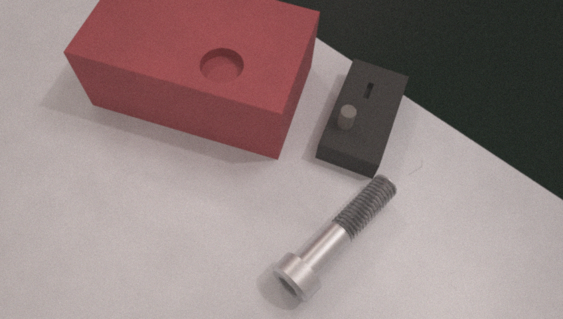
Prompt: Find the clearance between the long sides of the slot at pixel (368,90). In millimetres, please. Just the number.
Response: 4

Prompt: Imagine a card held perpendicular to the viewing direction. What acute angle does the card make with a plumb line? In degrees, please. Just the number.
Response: 62

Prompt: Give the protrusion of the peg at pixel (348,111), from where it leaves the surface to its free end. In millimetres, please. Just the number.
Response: 16

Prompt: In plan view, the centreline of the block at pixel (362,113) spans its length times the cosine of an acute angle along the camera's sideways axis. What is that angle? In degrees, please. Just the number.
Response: 68

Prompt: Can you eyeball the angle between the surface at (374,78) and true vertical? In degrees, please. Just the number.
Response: 90

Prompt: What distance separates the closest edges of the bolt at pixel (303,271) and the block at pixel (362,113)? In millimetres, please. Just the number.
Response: 5

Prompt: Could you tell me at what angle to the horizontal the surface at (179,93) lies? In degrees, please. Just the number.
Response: 90

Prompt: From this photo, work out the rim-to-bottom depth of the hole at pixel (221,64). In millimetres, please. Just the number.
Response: 9

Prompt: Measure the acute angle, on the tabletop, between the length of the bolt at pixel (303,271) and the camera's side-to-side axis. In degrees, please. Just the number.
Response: 46

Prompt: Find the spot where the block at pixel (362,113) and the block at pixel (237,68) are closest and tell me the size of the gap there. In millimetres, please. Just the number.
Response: 27

